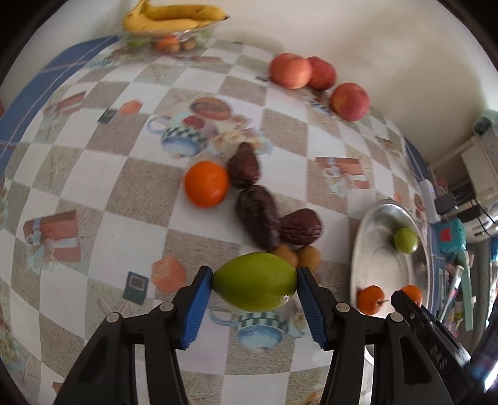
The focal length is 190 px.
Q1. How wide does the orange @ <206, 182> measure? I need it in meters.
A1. 0.037

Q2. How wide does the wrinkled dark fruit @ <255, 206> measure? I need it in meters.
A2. 0.030

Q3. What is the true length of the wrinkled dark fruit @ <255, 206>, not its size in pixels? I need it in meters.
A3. 0.054

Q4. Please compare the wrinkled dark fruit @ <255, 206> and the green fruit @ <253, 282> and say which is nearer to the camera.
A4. green fruit

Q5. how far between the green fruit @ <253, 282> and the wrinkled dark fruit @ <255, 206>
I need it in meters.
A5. 0.065

